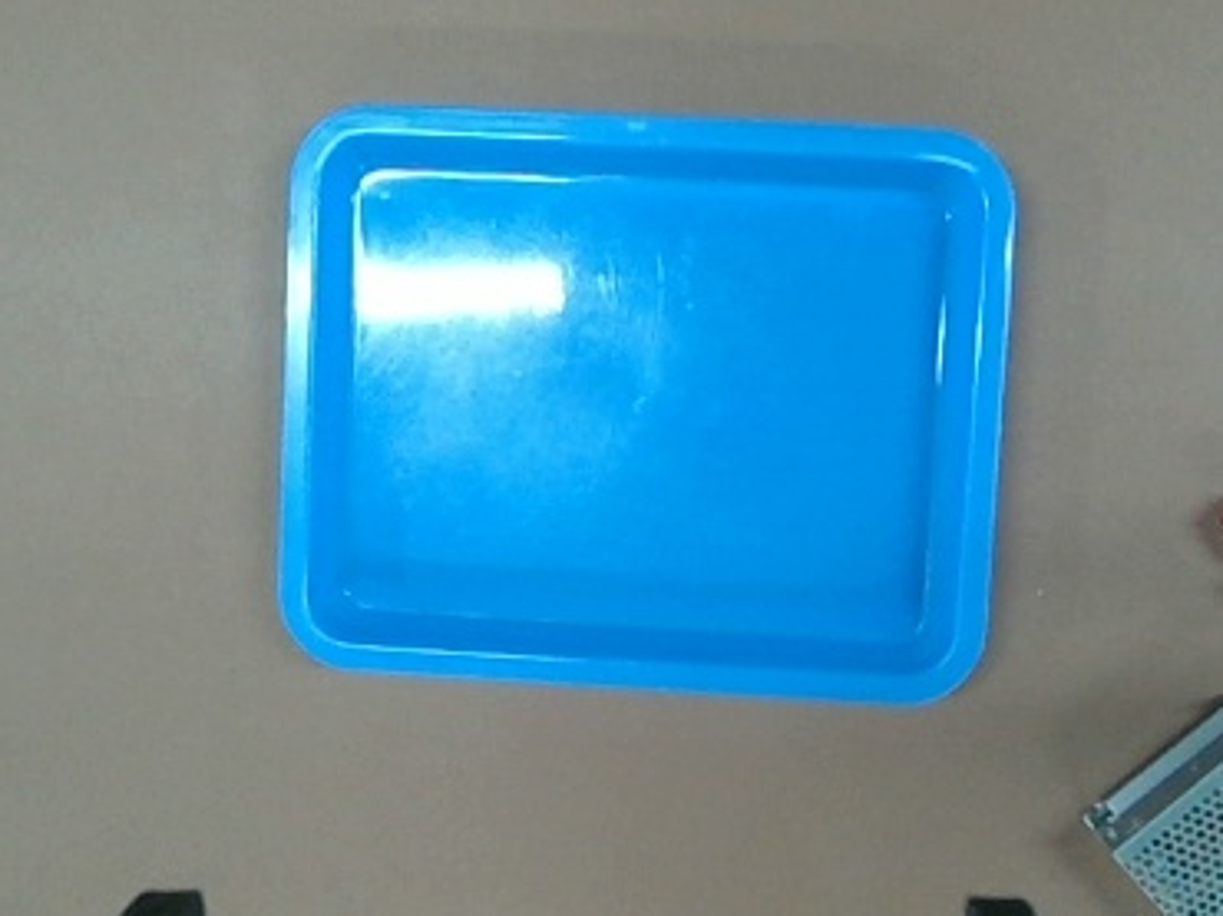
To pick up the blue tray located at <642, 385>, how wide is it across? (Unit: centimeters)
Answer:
33.4
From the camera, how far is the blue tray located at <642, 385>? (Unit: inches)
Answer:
24.5
